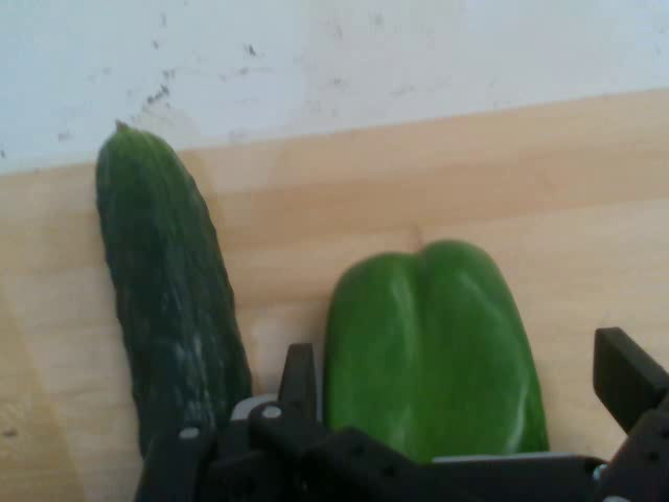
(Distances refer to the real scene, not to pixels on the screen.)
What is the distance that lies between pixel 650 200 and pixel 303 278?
13.7 cm

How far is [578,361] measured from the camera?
231mm

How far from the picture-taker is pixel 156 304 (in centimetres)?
21.7

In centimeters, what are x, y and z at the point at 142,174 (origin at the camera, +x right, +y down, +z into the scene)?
(-7.1, -2.8, 23.3)

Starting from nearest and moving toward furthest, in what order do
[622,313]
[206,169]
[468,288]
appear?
[468,288] < [622,313] < [206,169]

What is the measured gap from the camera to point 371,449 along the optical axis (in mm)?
109

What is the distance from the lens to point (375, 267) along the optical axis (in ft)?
0.665

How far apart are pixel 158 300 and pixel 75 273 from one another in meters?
0.059

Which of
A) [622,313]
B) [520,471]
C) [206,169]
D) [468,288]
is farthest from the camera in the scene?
[206,169]

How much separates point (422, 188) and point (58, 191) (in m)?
0.152

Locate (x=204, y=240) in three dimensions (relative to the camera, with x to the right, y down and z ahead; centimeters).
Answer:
(-4.8, -0.4, 23.2)

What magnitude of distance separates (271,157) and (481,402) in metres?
0.136

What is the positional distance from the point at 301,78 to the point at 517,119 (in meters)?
0.093

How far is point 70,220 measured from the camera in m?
0.264

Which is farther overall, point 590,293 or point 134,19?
point 134,19

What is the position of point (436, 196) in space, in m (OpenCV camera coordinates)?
(0.041, -0.022, 0.253)

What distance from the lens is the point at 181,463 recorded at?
112 mm

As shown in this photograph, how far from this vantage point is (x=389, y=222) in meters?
0.252

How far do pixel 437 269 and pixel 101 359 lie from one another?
0.442 ft

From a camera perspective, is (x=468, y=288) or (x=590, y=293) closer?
(x=468, y=288)

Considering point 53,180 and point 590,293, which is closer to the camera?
point 590,293

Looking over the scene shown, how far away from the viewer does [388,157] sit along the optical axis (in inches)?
10.24

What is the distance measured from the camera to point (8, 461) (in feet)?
0.779
